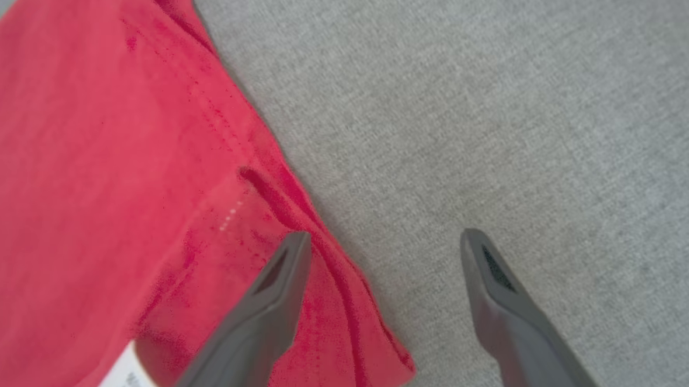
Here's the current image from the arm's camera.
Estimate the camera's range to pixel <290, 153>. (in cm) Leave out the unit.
13.6
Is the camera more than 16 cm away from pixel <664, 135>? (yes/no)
no
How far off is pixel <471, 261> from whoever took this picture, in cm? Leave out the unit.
9.3
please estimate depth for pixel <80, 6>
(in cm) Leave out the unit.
18.9
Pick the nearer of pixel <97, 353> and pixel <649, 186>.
pixel <649, 186>
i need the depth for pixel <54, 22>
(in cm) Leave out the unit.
19.3
